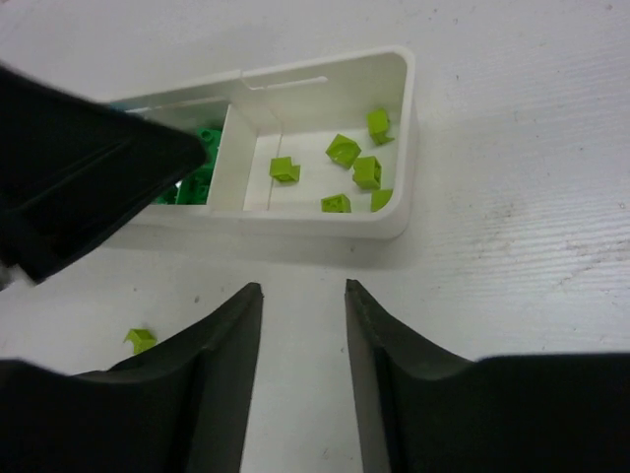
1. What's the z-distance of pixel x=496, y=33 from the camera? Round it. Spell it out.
ten inches
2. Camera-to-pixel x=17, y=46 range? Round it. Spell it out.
twenty-two inches
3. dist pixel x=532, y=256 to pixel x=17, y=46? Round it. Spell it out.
twenty-eight inches
